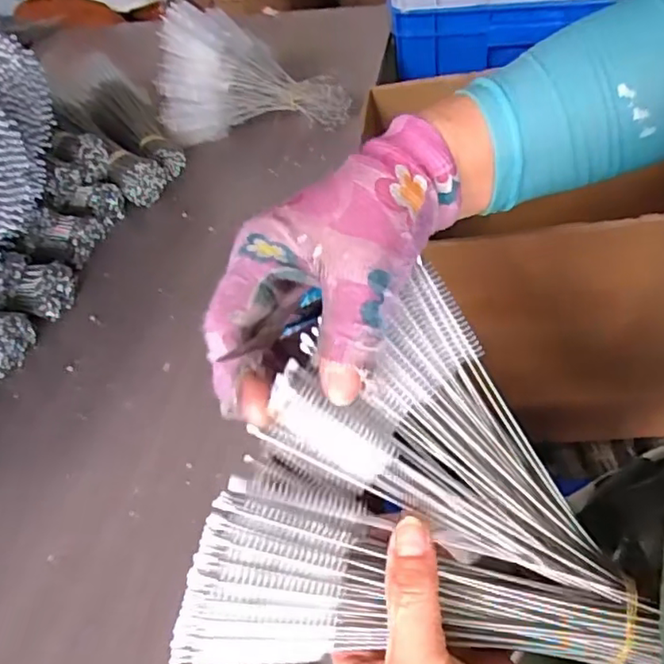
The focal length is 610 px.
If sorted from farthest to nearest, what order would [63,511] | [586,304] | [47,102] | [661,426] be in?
[661,426], [586,304], [47,102], [63,511]

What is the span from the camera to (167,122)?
0.727 meters

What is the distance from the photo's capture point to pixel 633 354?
699 mm

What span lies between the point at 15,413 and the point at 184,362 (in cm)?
12.6

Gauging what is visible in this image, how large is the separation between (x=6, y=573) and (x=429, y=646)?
267 mm

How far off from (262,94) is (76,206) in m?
0.258

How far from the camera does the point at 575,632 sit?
0.908 feet

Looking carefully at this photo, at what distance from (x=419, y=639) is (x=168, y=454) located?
0.241 m

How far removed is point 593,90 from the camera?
0.932 ft

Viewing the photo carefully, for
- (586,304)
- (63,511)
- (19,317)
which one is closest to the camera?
(63,511)

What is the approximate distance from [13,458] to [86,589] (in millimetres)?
128

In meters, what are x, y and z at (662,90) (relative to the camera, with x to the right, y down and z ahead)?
(0.159, -0.116, 0.281)

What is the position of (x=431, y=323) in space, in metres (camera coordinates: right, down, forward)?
(0.048, -0.004, 0.286)

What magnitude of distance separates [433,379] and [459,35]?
80.9 cm

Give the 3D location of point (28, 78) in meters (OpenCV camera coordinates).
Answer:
(-0.253, -0.213, 0.537)

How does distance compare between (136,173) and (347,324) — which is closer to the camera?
(347,324)

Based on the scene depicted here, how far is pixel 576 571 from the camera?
0.286m

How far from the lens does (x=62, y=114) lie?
0.711 meters

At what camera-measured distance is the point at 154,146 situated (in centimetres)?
70.4

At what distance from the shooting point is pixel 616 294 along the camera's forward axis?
62.9cm

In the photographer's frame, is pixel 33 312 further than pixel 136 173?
No

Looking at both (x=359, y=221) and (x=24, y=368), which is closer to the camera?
(x=359, y=221)

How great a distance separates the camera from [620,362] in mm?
716
